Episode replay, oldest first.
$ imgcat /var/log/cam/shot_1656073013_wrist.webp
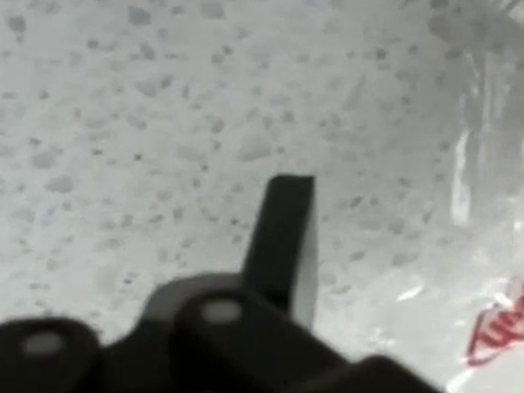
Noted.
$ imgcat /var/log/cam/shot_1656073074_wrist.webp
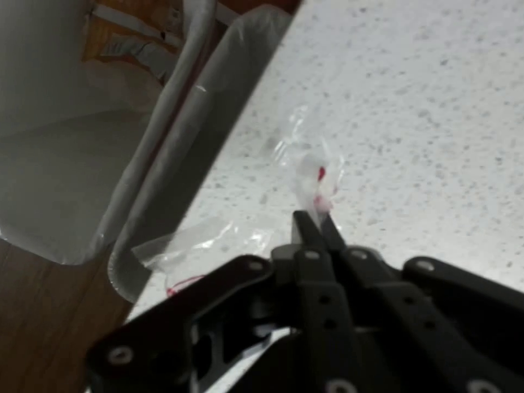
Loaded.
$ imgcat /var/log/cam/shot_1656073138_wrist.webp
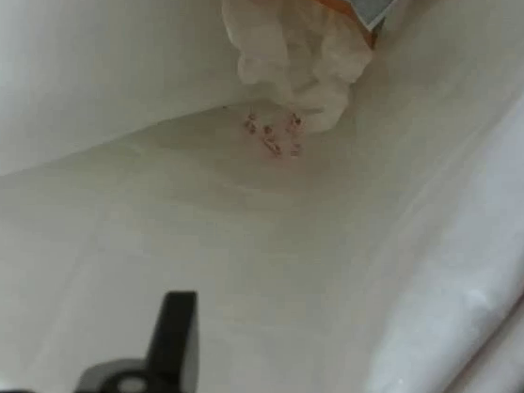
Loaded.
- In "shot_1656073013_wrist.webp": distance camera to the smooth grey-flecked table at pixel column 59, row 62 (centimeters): 18.4
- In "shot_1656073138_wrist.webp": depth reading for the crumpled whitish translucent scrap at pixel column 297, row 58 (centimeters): 61.8
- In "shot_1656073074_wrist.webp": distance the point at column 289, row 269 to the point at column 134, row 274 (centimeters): 41.3
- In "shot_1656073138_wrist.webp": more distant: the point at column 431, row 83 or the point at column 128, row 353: point at column 431, row 83
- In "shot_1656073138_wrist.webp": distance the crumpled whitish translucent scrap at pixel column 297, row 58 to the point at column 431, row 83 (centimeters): 16.8
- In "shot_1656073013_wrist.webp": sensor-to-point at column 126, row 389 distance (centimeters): 11.6
